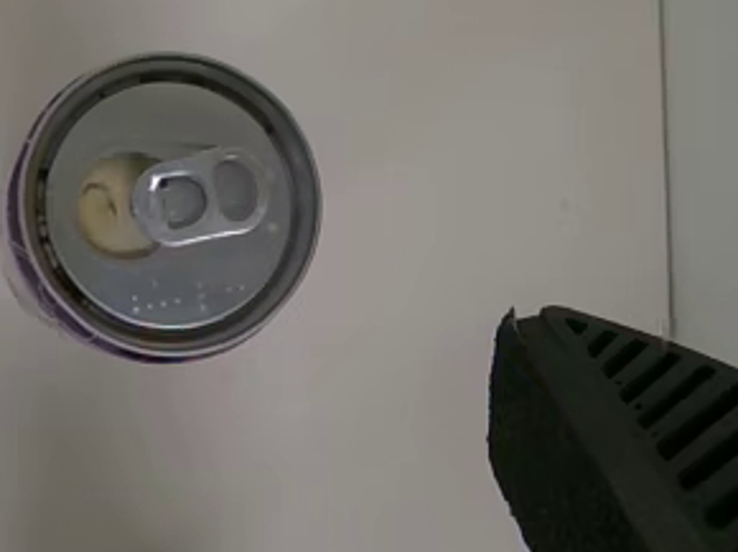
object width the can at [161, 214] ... 0.055 m
